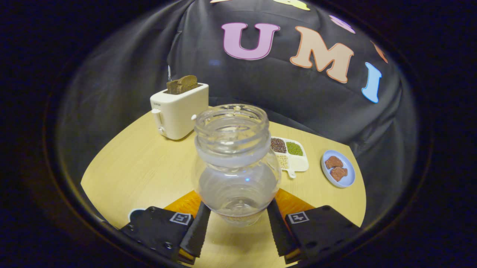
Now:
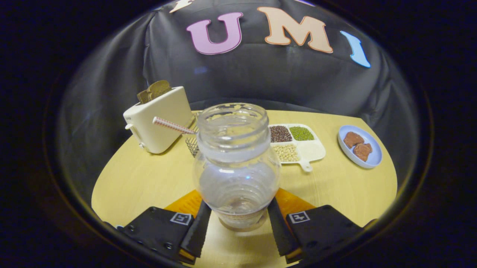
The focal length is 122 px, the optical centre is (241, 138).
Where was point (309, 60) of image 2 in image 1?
[321, 85]
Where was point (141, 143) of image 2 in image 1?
[160, 127]
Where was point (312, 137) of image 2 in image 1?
[301, 154]
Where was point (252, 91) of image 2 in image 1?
[263, 100]
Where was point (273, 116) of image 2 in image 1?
[274, 128]
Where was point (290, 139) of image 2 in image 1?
[284, 151]
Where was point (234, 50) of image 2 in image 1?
[259, 61]
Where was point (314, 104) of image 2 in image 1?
[312, 124]
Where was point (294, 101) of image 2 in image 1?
[295, 118]
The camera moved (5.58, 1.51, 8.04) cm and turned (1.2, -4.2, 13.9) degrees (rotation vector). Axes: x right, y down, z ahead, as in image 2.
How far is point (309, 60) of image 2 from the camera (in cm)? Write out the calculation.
Match in image 1: (321, 85)
Lens distortion: too large to triangulate
Depth ≈ 37.7 cm
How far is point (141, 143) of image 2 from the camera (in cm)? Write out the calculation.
Match in image 1: (160, 127)
Lens distortion: too large to triangulate
Depth ≈ 27.6 cm
